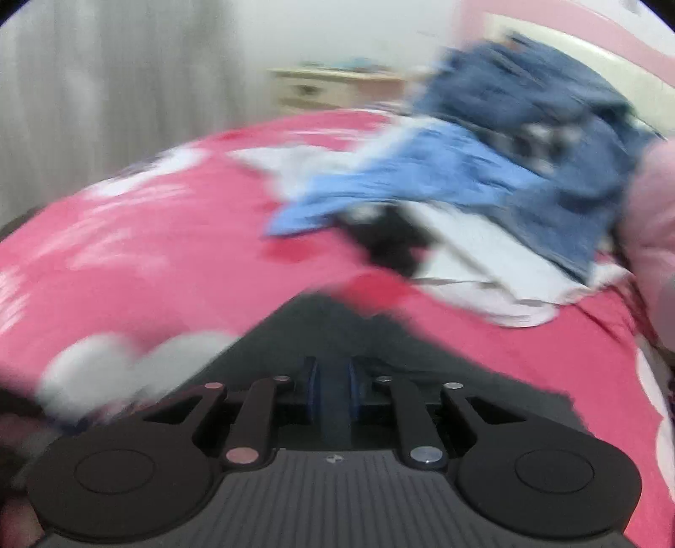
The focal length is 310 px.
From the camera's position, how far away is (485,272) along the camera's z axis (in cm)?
23.9

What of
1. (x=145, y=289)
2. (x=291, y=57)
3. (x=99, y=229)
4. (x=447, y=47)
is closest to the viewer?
(x=145, y=289)

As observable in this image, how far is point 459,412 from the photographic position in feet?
0.23

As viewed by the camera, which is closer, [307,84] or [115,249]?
[115,249]

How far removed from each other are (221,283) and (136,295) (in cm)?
7.8

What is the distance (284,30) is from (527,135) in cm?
133.1

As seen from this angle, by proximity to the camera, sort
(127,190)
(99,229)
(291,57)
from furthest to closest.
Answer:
(291,57) > (127,190) > (99,229)

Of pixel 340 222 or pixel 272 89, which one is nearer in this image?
pixel 340 222

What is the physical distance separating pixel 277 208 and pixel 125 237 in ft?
0.57

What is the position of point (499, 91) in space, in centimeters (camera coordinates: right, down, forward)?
(21.4, -26.0, 31.3)

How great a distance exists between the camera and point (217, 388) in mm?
82

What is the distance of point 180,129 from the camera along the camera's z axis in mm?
1054

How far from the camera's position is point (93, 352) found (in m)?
0.18

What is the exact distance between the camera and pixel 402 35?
1.04m

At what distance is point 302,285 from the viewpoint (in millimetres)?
249

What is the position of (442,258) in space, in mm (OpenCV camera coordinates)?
(91, -26, 259)

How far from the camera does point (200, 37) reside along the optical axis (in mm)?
882

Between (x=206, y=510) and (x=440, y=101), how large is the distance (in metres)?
0.48

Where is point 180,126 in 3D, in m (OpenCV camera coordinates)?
(-0.636, -0.663, 1.044)

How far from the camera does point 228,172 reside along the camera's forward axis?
1.279 ft

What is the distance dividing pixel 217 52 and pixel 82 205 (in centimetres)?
110.1

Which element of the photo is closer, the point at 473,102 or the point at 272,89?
the point at 473,102

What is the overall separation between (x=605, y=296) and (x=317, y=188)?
335mm
